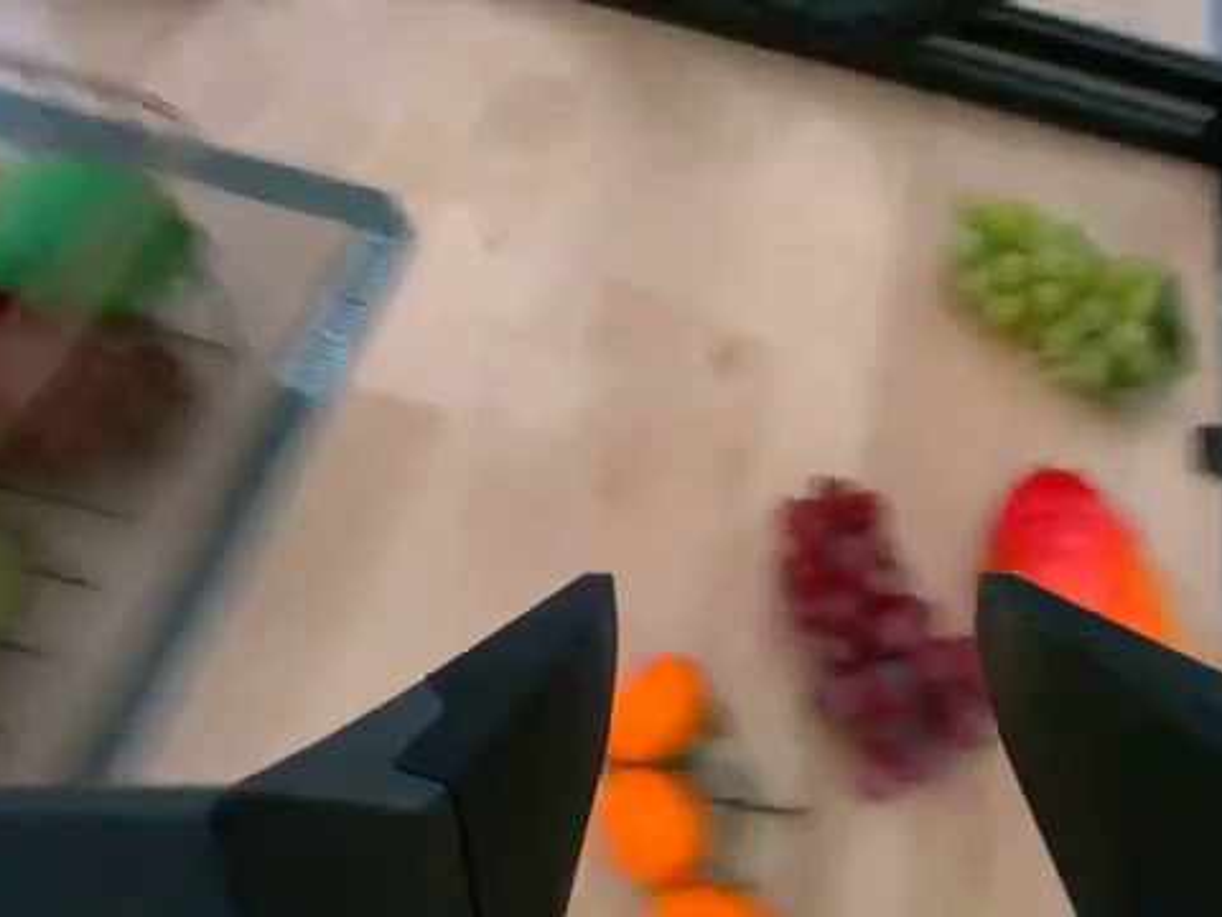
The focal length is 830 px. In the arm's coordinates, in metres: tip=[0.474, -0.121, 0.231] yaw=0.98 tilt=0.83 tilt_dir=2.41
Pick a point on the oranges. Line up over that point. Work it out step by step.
Oranges: pixel (658, 762)
Where the gripper would land: (667, 777)
Gap right in the picture ≈ -0.003 m
Gap up in the picture ≈ 0.006 m
Picture right, in the arm's axes = (cos(yaw), sin(yaw)) = (cos(0.98), sin(0.98)) = (0.557, 0.830)
Picture up, in the arm's axes = (-sin(yaw), cos(yaw)) = (-0.830, 0.557)
Move = gap right × picture right + gap up × picture up = -0.003 × (0.557, 0.830) + 0.006 × (-0.830, 0.557) = (-0.007, 0.001) m
New position = tip + move = (0.474, -0.121) + (-0.007, 0.001) = (0.467, -0.120) m
Distance to move = √((-0.007)² + 0.001²) = 0.007 m
Lined up before moving (within 0.02 m)? 0.007 < 0.02, so yes
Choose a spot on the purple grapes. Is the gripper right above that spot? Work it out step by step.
Purple grapes: pixel (866, 635)
Where the gripper would land: (667, 777)
Gap right in the picture ≈ 0.072 m
Gap up in the picture ≈ 0.051 m
Picture right, in the arm's axes = (cos(yaw), sin(yaw)) = (cos(0.98), sin(0.98)) = (0.557, 0.830)
Picture up, in the arm's axes = (-sin(yaw), cos(yaw)) = (-0.830, 0.557)
Move = gap right × picture right + gap up × picture up = 0.072 × (0.557, 0.830) + 0.051 × (-0.830, 0.557) = (-0.002, 0.088) m
New position = tip + move = (0.474, -0.121) + (-0.002, 0.088) = (0.472, -0.033) m
Distance to move = √((-0.002)² + 0.088²) = 0.088 m
Lined up (within 0.02 m)? 0.088 ≥ 0.02, so no
